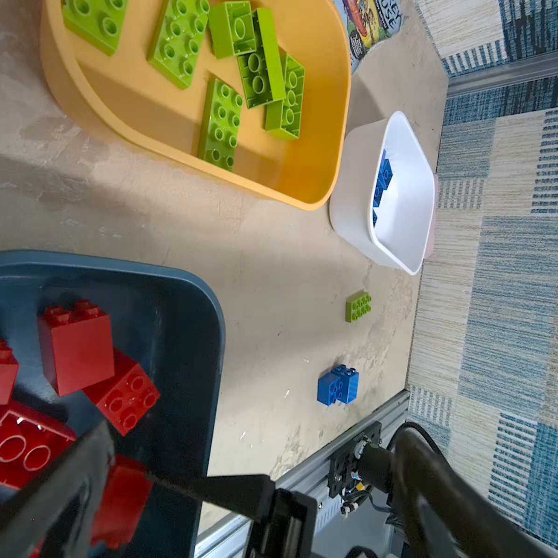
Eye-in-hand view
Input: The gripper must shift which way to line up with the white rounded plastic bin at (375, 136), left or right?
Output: Right
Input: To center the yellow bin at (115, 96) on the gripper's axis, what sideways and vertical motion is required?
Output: Left by 91 mm; up by 92 mm
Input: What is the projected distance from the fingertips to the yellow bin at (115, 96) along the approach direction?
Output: Approximately 166 mm
